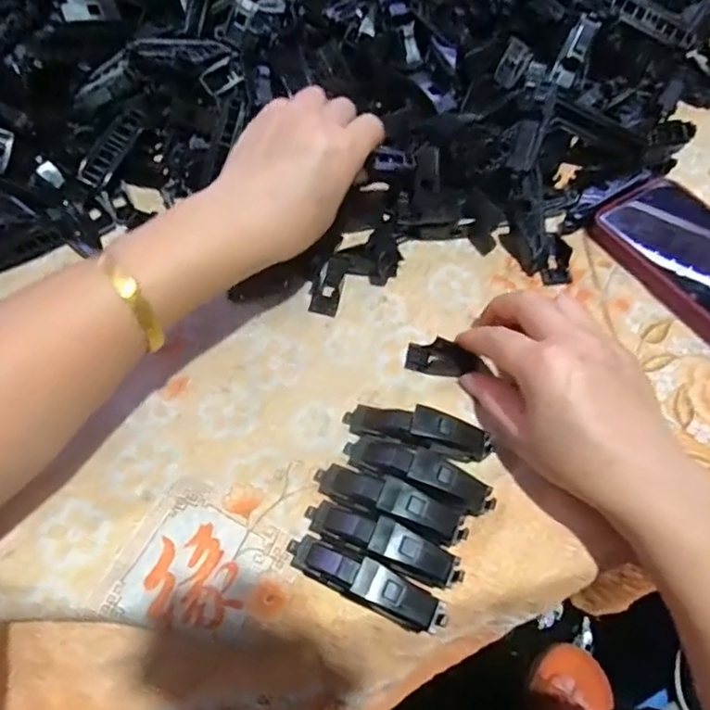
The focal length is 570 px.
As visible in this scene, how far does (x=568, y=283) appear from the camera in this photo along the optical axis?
1.229 ft

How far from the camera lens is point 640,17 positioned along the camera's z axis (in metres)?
0.418

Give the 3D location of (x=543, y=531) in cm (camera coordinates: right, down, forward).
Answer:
(9.9, 9.2, 29.7)

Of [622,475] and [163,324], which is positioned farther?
[163,324]

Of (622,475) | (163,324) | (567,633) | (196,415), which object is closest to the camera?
(622,475)

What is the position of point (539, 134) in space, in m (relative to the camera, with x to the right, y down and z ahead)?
(0.124, -0.147, 0.380)

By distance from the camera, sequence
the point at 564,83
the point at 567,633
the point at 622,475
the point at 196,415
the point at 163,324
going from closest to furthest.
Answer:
the point at 622,475, the point at 163,324, the point at 196,415, the point at 564,83, the point at 567,633

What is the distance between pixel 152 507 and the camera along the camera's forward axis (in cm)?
30.8

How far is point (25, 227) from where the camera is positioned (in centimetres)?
39.3

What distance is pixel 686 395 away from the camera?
333 millimetres

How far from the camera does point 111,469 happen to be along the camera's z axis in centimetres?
31.7

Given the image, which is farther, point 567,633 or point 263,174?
point 567,633

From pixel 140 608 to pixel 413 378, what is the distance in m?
0.191

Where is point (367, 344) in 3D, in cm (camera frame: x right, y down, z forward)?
(0.8, -0.7, 35.7)

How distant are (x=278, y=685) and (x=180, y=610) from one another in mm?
93

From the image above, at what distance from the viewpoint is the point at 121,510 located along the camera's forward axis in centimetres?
30.6

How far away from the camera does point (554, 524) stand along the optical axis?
0.980 feet

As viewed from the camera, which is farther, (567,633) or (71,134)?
(567,633)

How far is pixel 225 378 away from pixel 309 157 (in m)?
0.139

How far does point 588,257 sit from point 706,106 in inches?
7.76

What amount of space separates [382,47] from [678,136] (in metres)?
0.233

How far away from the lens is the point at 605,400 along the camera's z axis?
269 millimetres

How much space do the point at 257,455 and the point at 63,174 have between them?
10.46 inches
